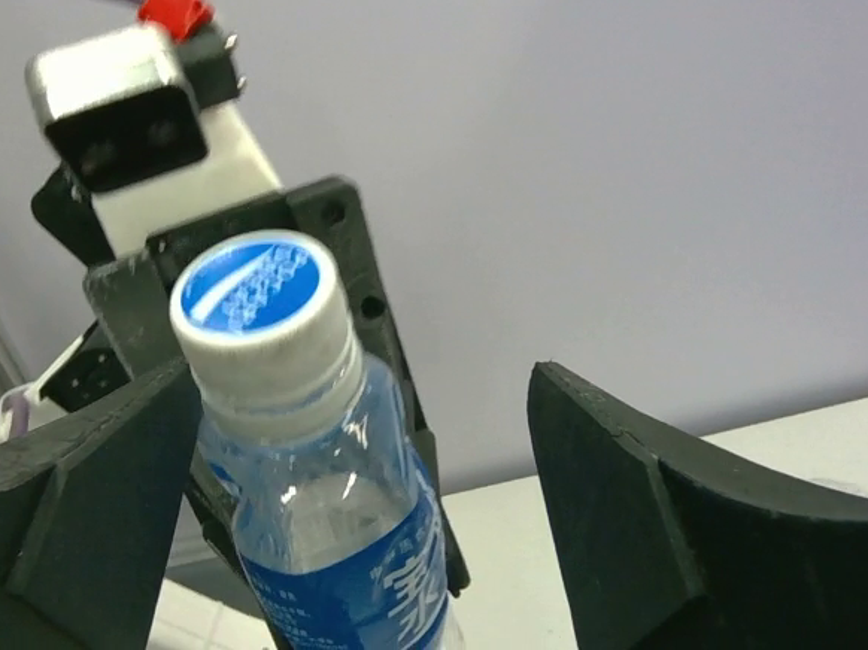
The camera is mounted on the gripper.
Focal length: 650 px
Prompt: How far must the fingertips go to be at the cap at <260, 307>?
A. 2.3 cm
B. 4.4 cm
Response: B.

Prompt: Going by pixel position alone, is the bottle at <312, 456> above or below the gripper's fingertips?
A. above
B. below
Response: B.

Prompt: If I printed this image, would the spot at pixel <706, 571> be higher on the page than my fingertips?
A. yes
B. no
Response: B.

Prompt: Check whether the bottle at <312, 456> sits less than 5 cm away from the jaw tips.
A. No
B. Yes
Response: B.

